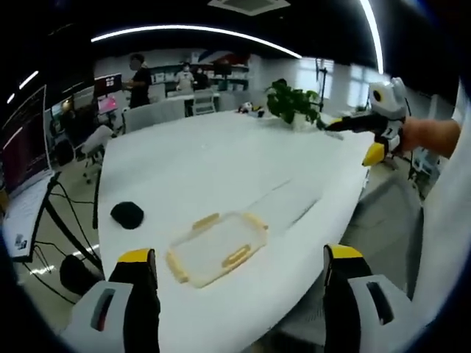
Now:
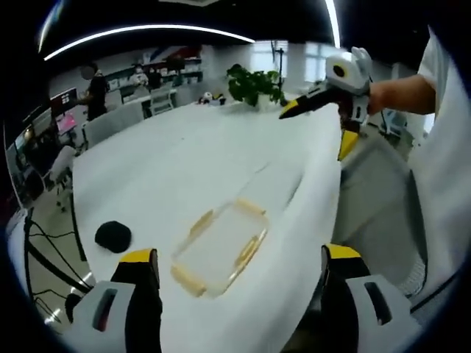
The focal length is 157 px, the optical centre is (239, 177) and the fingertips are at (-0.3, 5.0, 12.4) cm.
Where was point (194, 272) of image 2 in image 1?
[184, 263]
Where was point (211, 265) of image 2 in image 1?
[201, 261]
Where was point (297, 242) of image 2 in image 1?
[289, 261]
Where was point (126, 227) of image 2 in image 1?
[141, 210]
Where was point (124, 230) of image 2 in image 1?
[138, 211]
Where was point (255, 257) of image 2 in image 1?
[243, 265]
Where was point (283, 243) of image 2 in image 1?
[275, 258]
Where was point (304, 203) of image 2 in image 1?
[310, 225]
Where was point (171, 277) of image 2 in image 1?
[165, 261]
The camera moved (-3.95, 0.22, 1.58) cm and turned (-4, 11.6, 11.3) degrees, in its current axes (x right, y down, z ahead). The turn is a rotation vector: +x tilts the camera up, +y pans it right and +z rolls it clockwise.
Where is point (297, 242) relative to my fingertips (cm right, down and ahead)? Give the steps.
Same point in image 1: (289, 261)
Lens distortion: too large to triangulate
Estimated depth ≈ 25.4 cm
Right of the camera ≈ 10.6 cm
Down from the camera ≈ 11.9 cm
Offset = (right, down, depth) − fingertips = (10.6, 11.9, 25.4) − (-0.3, 5.0, 12.4) = (10.9, 6.9, 13.0) cm
Would the fingertips close on that exact spot? no
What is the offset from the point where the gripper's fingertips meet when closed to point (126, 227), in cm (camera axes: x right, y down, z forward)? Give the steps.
Same point in image 1: (141, 210)
Lens distortion: too large to triangulate
Estimated depth ≈ 25.1 cm
Right of the camera ≈ -23.5 cm
Down from the camera ≈ 10.5 cm
Offset = (right, down, depth) − fingertips = (-23.5, 10.5, 25.1) − (-0.3, 5.0, 12.4) = (-23.2, 5.5, 12.7) cm
Would the fingertips close on that exact spot? no
